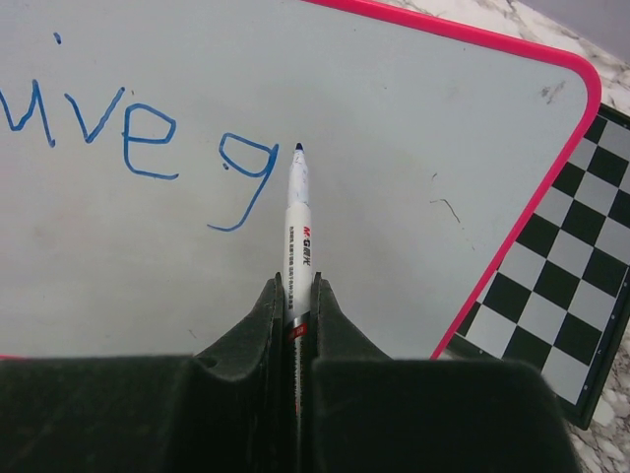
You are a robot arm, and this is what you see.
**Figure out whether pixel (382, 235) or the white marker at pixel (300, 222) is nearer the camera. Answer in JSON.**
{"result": "white marker at pixel (300, 222)"}

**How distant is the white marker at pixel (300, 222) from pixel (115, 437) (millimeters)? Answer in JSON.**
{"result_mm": 113}

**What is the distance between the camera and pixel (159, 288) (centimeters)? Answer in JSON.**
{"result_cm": 25.3}

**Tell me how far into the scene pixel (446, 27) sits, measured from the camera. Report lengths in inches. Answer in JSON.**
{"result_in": 6.3}

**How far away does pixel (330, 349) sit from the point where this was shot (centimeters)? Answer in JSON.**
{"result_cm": 8.0}

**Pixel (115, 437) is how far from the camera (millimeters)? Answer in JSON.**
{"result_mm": 29}

